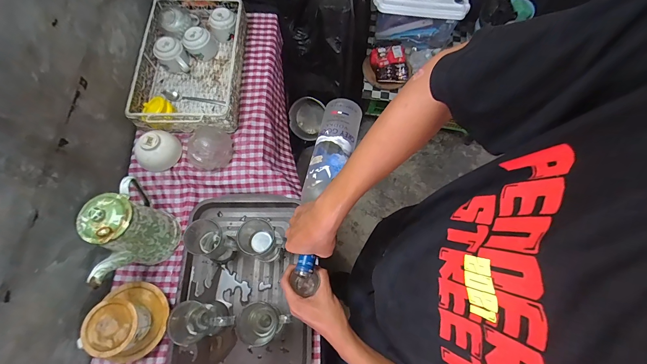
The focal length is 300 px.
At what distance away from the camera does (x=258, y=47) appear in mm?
915

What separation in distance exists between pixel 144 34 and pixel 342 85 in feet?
2.463

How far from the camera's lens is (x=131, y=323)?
22.46 inches

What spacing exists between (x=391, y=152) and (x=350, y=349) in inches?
11.26

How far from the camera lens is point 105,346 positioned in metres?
0.559

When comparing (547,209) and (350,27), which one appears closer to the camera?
(547,209)

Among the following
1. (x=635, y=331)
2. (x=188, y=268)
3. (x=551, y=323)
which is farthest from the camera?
(x=188, y=268)

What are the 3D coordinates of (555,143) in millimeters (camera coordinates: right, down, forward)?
(179, -30, 229)

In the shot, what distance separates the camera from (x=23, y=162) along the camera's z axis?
0.501 metres

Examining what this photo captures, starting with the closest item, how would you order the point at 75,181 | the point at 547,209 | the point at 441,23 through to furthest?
the point at 547,209 < the point at 75,181 < the point at 441,23

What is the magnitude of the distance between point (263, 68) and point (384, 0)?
69.6 centimetres

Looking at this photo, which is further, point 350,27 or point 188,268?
point 350,27

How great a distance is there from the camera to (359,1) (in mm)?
1217

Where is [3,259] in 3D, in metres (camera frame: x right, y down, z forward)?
(-0.507, 0.123, 0.470)

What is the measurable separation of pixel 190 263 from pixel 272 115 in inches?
17.86

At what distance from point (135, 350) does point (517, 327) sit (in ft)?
2.341

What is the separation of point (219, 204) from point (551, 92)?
704 mm

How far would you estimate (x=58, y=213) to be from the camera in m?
0.569

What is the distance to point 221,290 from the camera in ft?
2.317

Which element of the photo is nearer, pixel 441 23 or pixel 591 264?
pixel 591 264

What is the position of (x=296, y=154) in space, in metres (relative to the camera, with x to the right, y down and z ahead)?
(-0.145, -0.147, 1.616)

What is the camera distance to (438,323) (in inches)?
12.14

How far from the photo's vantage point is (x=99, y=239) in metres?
0.544
